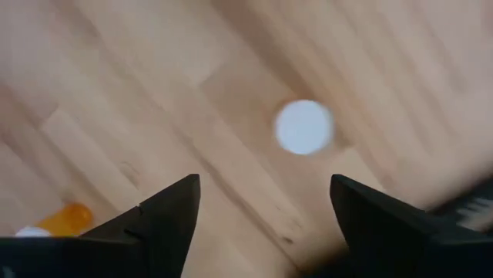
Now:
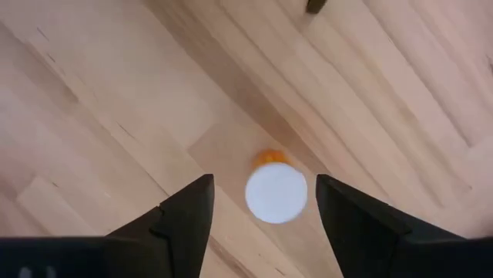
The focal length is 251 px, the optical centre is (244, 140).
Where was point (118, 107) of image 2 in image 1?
[135, 43]
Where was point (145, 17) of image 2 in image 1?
out of view
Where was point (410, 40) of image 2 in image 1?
out of view
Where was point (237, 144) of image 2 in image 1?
[245, 83]
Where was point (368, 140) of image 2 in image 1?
[367, 85]
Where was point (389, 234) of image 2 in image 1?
on the gripper
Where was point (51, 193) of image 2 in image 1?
[72, 124]
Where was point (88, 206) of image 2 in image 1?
[105, 138]
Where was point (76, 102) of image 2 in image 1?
[96, 37]
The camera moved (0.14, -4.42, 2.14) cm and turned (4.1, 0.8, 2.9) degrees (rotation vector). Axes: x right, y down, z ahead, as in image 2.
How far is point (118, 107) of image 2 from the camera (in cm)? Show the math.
In image 1: (135, 43)
Lens distortion: small
Without the rotation = (135, 43) rotated by (-4.1, -0.8, -2.9) degrees = (129, 68)
Parallax in y = 68 − 107 = -39 px
Pixels from centre = 68 − 140 = -72 px
Depth = (focal length × move down − pixels from centre × move ahead) / parallax = (251 × (-4.42) − (-72) × 2.14) / (-39) = (-1109.42 − (-154.08)) / (-39) = -955.34 / (-39) = 24.5 cm
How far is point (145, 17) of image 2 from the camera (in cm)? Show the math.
In image 1: out of view, so can't triangulate
Estimated depth ≈ 22.6 cm
